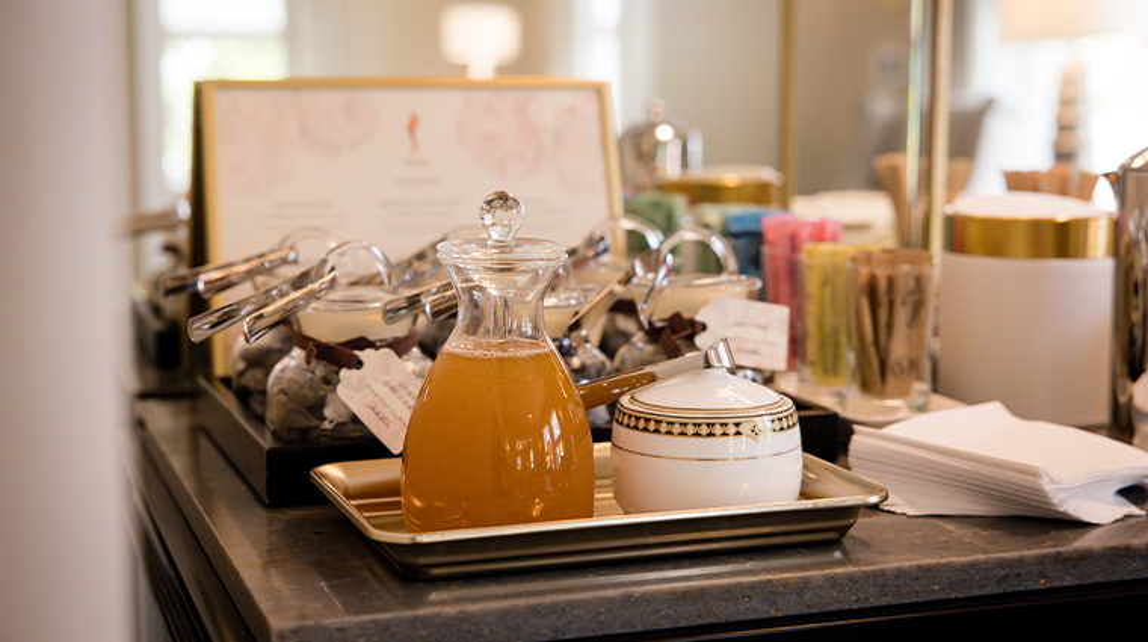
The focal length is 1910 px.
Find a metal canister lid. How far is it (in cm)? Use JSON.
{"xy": [1029, 227], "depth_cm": 147.0}
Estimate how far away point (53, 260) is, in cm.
111.9
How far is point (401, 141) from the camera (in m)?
1.741
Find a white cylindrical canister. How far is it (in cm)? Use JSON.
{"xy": [1027, 307], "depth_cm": 147.0}
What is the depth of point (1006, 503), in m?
1.187
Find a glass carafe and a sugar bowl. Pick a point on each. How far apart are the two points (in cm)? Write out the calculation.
Glass carafe: at (499, 395), depth ≈ 105.1 cm
Sugar bowl: at (704, 443), depth ≈ 108.9 cm
Difference in the image plane ≈ 11.9 cm
Depth difference = 108.9 − 105.1 = 3.8 cm
Straight-line distance = √(difference in the image plane² + depth difference²) = √(11.9² + 3.8²) = 12.5 cm
